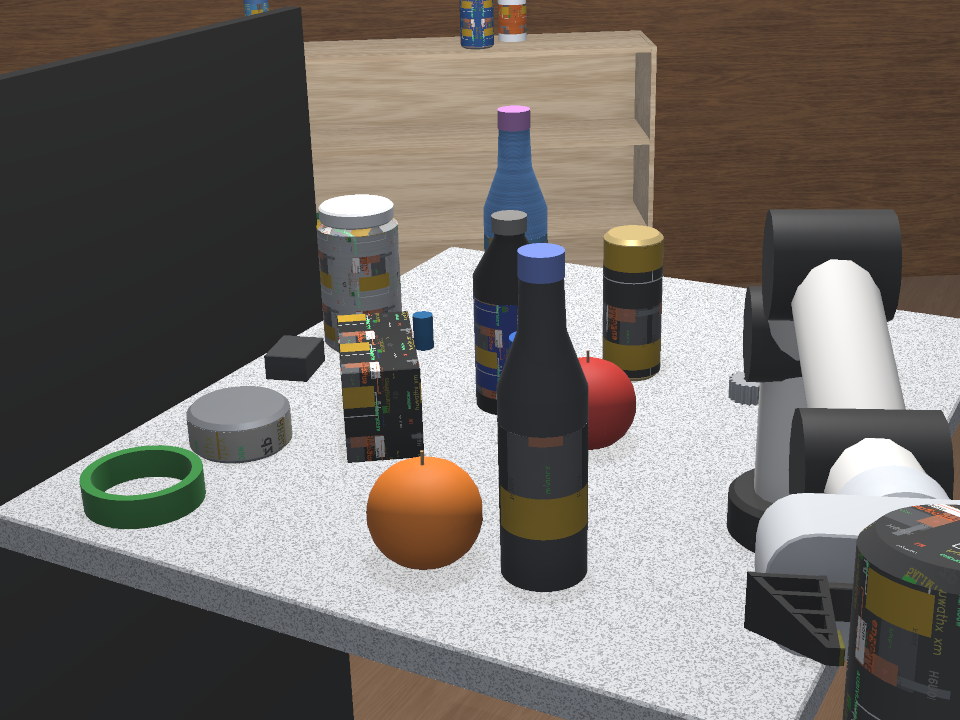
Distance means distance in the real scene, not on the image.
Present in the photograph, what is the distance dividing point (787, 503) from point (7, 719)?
3.433 feet

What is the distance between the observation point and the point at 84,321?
4.541ft

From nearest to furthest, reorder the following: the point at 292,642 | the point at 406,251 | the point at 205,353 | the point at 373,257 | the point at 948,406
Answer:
the point at 948,406 → the point at 373,257 → the point at 205,353 → the point at 292,642 → the point at 406,251

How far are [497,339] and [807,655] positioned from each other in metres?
0.664

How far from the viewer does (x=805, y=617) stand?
516 mm

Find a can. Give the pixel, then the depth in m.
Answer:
[633,299], 1.206 m

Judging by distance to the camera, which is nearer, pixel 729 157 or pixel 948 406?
pixel 948 406

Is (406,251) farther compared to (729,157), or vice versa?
(729,157)

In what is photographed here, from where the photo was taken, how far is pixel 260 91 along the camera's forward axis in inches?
62.11

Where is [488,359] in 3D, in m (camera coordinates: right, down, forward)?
(0.007, 0.000, 1.165)

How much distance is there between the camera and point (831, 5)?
3.827m

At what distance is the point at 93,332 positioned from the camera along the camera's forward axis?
4.587 ft

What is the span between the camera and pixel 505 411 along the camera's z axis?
88.1cm

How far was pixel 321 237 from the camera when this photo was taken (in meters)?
1.280

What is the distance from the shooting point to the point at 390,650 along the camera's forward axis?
2.912ft

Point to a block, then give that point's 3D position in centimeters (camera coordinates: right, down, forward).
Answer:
[294,358], at (-17.0, -0.1, 125.1)

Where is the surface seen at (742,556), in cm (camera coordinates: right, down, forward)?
(18.3, 13.7, 95.4)

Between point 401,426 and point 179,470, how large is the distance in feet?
0.586

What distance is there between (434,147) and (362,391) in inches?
66.85
